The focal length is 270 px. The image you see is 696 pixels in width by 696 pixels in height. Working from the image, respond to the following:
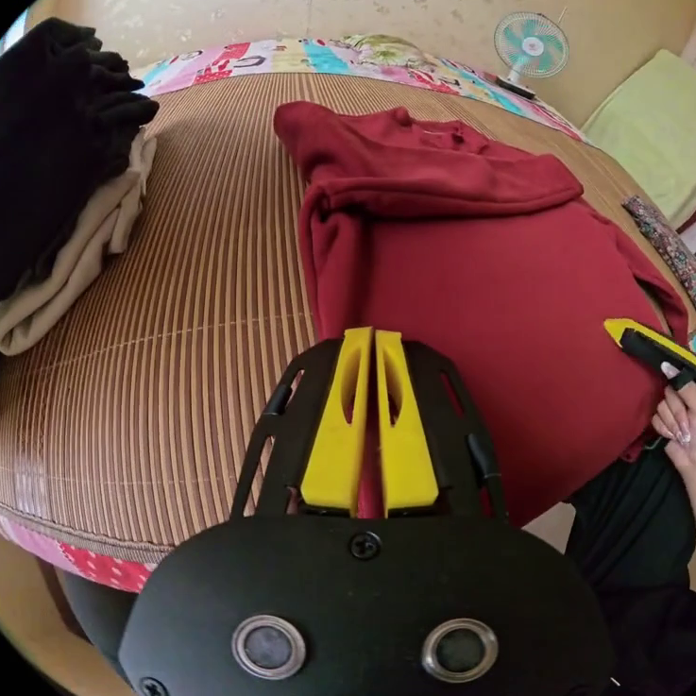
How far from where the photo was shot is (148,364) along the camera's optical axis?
16.6cm

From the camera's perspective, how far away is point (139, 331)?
0.176 metres

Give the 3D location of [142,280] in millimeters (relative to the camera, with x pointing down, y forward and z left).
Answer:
(-58, 194, 185)

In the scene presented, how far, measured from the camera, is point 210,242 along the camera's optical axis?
213mm

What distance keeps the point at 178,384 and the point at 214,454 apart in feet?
0.179

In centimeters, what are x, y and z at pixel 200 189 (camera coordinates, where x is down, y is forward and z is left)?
(-17.3, 24.2, 16.9)

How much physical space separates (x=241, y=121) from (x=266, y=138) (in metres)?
0.092

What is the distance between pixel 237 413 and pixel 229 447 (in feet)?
0.071

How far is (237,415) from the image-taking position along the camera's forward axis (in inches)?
6.24

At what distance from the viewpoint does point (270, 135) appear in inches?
11.60

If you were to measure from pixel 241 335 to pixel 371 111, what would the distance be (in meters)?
0.462

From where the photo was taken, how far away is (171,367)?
0.549ft

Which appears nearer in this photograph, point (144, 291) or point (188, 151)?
point (144, 291)

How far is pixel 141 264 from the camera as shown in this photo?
7.87 inches

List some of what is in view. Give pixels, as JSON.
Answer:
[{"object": "small fan", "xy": [530, 46]}, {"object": "red long sleeve", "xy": [486, 272]}, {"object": "striped bamboo mat", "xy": [203, 254]}]

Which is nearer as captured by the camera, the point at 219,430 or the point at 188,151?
the point at 219,430

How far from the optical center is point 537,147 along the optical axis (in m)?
0.436
